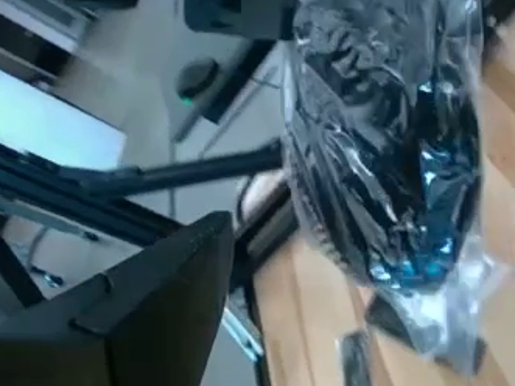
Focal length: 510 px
- the packet @ (392, 98) L-R distance from jaws: 6 millimeters to the right.
